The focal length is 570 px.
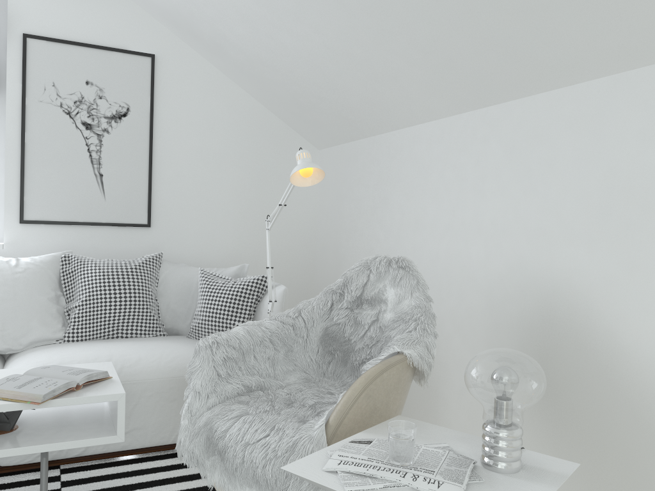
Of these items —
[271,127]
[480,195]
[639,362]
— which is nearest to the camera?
[639,362]

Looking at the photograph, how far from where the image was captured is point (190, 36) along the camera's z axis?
348 centimetres

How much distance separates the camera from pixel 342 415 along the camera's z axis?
157 cm

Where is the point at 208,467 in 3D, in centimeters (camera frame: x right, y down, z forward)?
(-37, 70, 178)

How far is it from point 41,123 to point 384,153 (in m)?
1.98

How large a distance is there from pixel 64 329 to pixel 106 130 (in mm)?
1255

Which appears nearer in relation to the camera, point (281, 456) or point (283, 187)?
point (281, 456)

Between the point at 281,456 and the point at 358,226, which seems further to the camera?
the point at 358,226

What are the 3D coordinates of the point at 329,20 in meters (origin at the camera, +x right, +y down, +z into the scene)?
(0.01, -1.01, 2.54)

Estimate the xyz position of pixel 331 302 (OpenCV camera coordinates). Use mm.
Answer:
(14, 229, 2265)

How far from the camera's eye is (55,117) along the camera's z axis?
3.29 m

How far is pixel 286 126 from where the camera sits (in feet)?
12.9

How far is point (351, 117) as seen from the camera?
329 cm

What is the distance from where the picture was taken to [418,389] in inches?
115

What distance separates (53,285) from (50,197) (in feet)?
2.14

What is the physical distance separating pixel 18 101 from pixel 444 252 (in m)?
2.51

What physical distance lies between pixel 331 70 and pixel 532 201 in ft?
4.17

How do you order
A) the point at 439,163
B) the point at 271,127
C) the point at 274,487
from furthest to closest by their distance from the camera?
the point at 271,127, the point at 439,163, the point at 274,487

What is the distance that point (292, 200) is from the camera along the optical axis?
397 centimetres

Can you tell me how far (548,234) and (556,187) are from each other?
179 mm

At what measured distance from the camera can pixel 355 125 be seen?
3367 mm

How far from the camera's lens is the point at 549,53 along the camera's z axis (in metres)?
2.00

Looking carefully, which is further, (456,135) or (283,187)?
(283,187)
